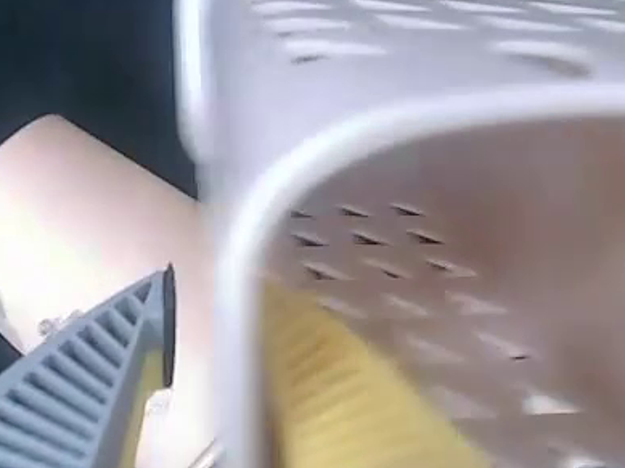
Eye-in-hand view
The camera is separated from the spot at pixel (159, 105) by 8.7 inches.
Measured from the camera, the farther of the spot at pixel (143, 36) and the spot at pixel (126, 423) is the spot at pixel (143, 36).
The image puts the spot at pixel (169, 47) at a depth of 8.6 inches.
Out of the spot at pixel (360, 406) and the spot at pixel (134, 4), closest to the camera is the spot at pixel (360, 406).
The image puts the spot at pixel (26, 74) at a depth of 8.4 inches.
